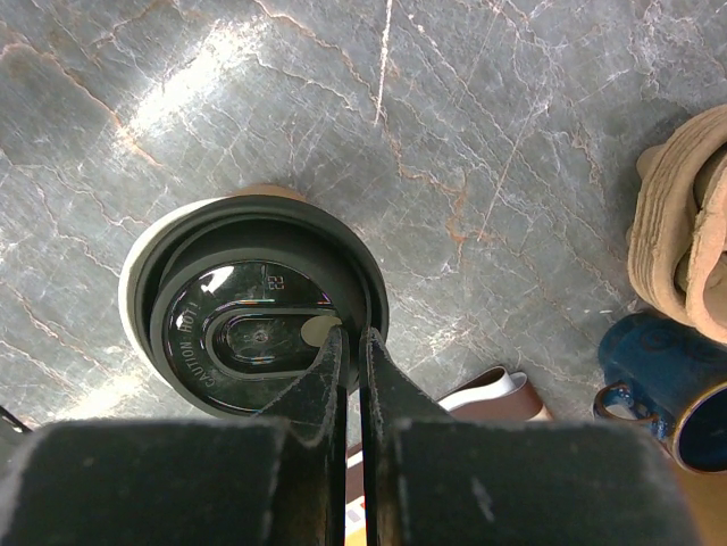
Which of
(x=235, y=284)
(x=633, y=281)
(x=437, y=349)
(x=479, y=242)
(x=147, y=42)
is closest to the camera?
(x=235, y=284)

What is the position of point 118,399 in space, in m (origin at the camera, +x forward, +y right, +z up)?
(0.283, -0.156, -0.081)

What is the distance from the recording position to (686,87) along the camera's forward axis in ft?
0.777

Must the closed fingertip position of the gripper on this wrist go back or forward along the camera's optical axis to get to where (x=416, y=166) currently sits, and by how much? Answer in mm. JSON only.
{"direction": "forward", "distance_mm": 93}

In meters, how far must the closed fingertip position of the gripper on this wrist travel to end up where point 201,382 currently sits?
0.057

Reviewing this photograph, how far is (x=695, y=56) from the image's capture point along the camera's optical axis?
0.232m

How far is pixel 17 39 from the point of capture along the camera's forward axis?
0.677 ft

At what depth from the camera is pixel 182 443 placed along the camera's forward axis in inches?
1.30

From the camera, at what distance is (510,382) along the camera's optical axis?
0.942ft

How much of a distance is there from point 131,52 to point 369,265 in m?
0.166

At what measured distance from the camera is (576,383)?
0.306 m

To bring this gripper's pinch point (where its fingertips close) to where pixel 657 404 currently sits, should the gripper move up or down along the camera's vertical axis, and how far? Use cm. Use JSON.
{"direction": "down", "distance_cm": 4.9}

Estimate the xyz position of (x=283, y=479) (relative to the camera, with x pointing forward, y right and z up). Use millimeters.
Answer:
(41, -7, -19)

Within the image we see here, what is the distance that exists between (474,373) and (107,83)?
0.268 metres

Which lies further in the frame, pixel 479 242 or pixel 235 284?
pixel 479 242

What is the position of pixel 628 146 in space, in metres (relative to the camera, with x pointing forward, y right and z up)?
(0.247, 0.150, 0.072)

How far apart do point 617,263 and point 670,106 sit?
92mm

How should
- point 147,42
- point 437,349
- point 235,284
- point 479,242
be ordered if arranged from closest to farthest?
point 235,284, point 147,42, point 479,242, point 437,349

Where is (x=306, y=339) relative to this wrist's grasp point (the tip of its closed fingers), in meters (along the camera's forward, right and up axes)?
(0.003, -0.017, -0.002)

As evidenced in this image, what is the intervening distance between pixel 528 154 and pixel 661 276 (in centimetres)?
9.1

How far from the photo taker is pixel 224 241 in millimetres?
135

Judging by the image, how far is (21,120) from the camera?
219 millimetres

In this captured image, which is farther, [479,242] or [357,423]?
[357,423]

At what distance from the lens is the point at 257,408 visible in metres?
0.162

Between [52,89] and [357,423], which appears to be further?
[357,423]

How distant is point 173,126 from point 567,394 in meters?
0.300

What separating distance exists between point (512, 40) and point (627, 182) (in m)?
0.106
